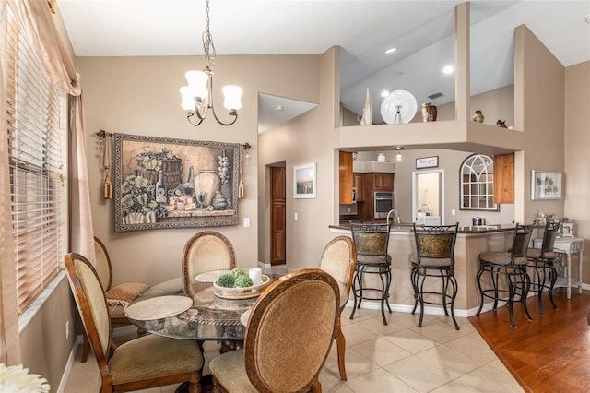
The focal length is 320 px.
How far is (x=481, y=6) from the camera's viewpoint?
3.87 metres

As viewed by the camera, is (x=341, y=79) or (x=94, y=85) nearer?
(x=94, y=85)

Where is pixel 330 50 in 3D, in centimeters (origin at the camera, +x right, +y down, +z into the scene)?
(47, -194, 421)

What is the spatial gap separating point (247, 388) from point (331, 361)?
1353mm

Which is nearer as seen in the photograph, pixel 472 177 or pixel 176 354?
pixel 176 354

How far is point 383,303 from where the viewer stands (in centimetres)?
378

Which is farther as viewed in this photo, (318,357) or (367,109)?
(367,109)

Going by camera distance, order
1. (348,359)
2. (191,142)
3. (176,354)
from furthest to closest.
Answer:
1. (191,142)
2. (348,359)
3. (176,354)

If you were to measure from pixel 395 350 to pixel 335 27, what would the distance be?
11.3ft

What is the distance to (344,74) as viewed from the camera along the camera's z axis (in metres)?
5.32

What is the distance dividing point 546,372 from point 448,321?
1057 mm

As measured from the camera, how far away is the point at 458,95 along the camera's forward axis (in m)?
3.79

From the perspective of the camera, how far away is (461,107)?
377 centimetres

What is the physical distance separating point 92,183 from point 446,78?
561 centimetres

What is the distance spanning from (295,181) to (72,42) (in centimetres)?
325

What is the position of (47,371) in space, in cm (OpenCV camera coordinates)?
(-149, 105, 191)

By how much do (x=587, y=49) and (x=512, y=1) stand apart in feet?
6.60

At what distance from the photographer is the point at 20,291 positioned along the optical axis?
5.39ft

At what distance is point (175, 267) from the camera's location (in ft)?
11.4

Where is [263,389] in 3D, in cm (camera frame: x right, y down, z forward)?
(-14, 86, 141)

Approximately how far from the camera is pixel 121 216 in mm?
3143

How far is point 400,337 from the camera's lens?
10.4ft

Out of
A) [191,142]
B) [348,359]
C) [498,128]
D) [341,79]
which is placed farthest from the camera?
[341,79]
